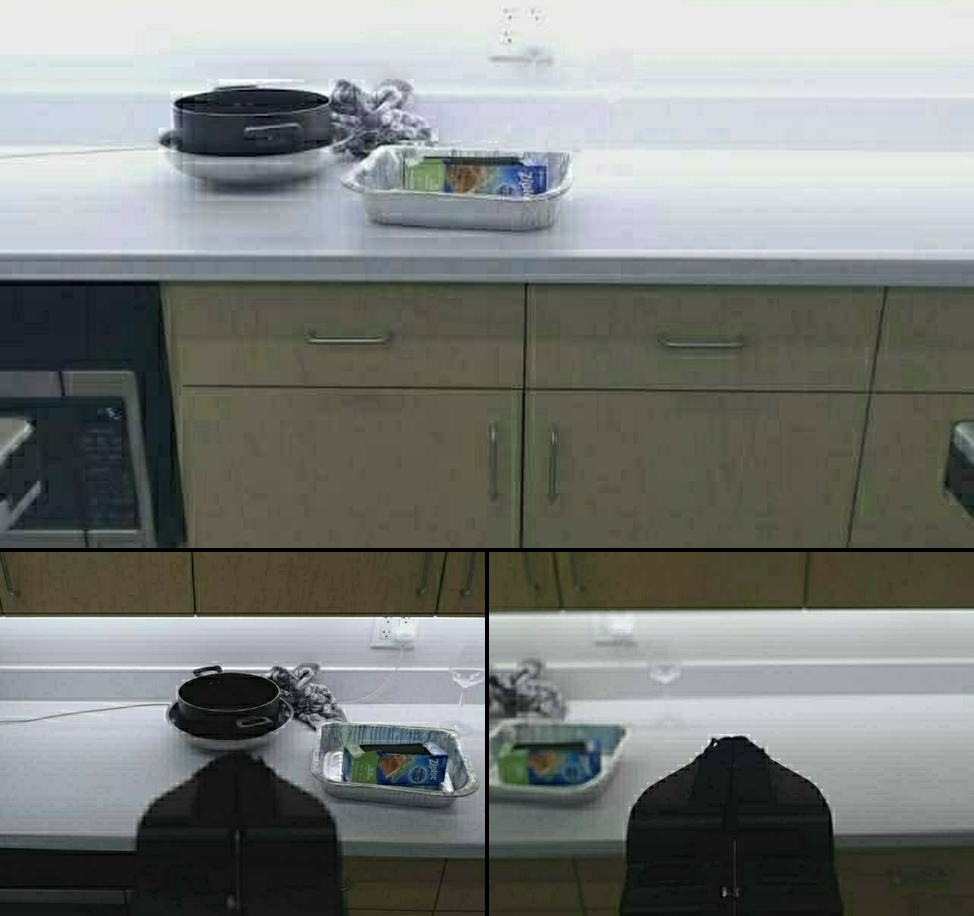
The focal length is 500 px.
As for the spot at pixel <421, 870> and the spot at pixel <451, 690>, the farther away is the spot at pixel <451, 690>.
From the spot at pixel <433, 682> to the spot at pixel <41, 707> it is 1005 mm.
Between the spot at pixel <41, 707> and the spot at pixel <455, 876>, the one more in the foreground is the spot at pixel <455, 876>.
